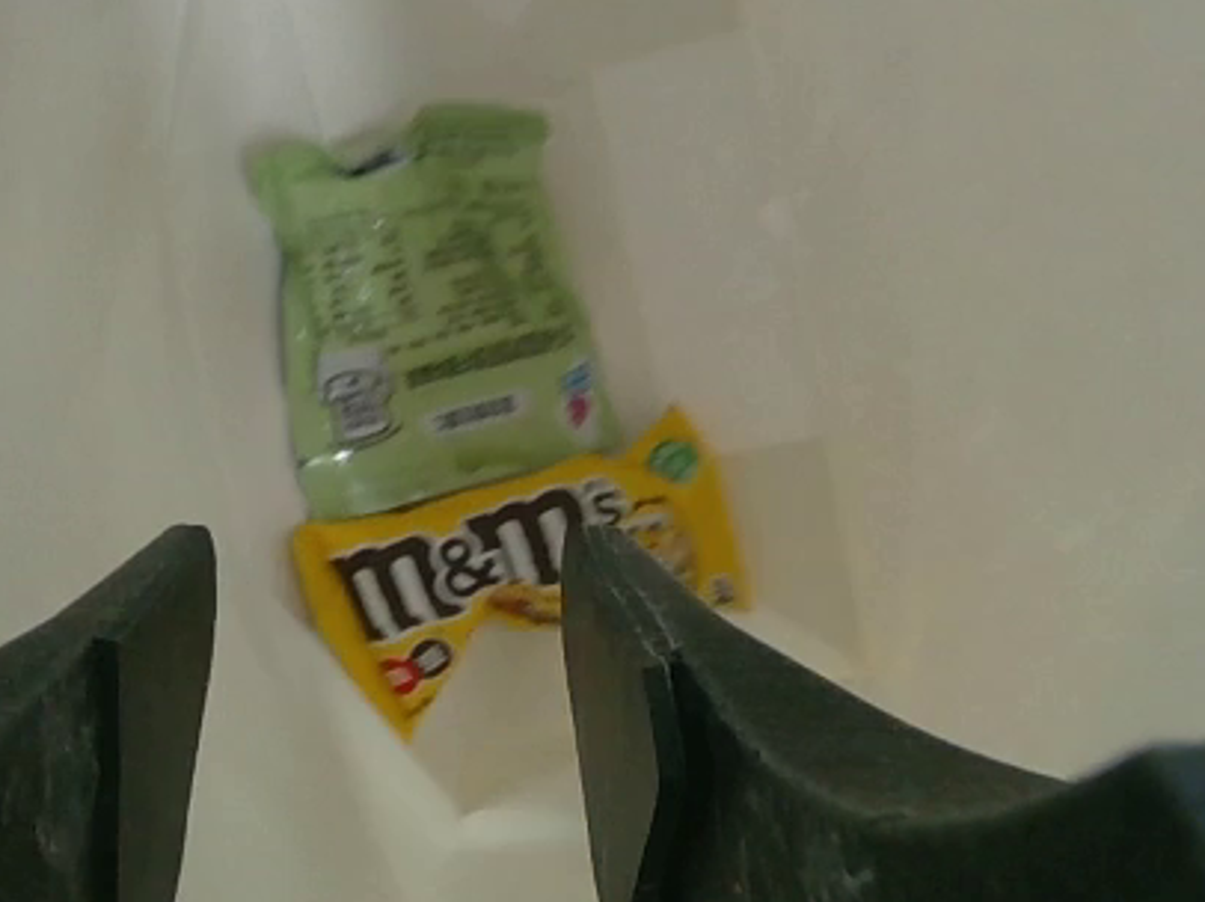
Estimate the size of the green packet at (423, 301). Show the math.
Physical size ≈ 9.8 cm
Edge pixels: (389, 147), (465, 486)
Apparent size = √((465 - 389)² + (486 - 147)²) = 347 px
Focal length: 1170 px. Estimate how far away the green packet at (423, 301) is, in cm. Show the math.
Depth = focal length · physical size / apparent size = 1170 · 9.8 / 347 = 33.0 cm
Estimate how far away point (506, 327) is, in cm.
33.6
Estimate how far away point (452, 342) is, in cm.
33.0
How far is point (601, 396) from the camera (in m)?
0.351
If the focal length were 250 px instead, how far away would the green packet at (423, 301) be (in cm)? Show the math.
Depth = focal length · physical size / apparent size = 250 · 9.8 / 347 = 7.1 cm
